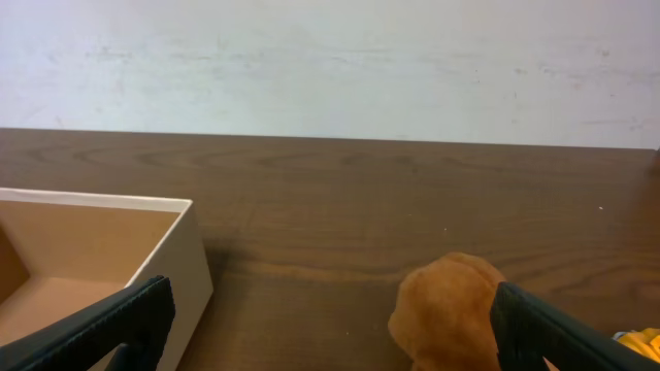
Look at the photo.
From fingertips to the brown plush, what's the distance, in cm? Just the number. 14.3
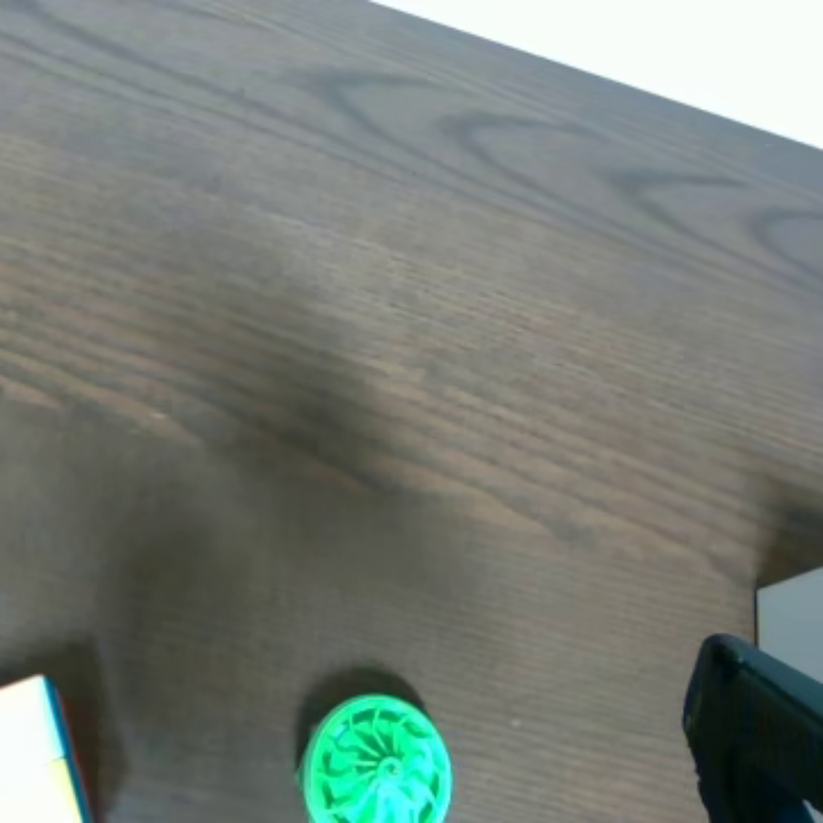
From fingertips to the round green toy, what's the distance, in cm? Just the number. 18.0
